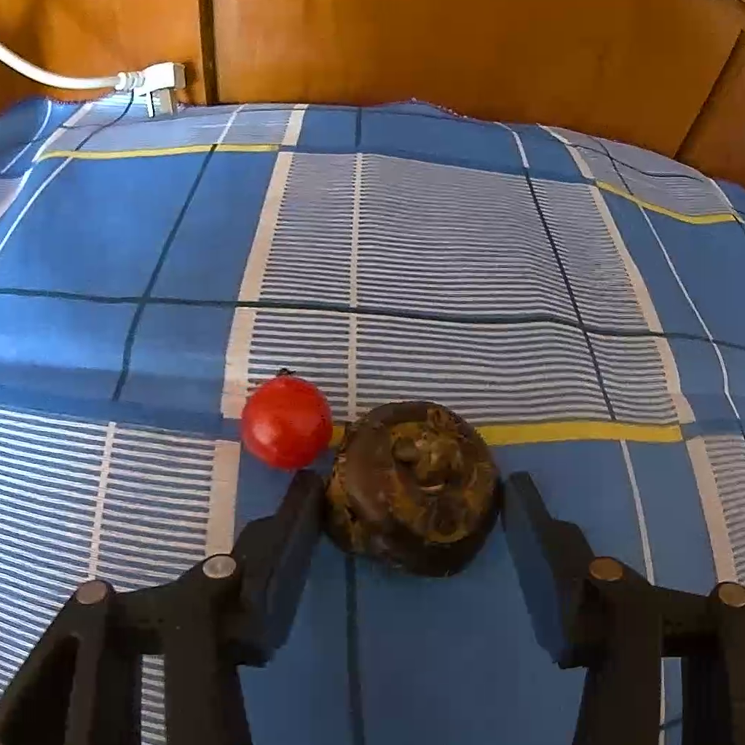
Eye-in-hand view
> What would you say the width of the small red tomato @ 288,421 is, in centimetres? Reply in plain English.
The physical width of the small red tomato @ 288,421 comes out to 2.6 centimetres.
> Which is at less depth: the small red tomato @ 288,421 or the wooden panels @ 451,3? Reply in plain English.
For the small red tomato @ 288,421 versus the wooden panels @ 451,3, closer to the camera is the small red tomato.
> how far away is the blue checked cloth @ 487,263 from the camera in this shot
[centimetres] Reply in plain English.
The camera sees the blue checked cloth @ 487,263 at a depth of 18.7 centimetres.
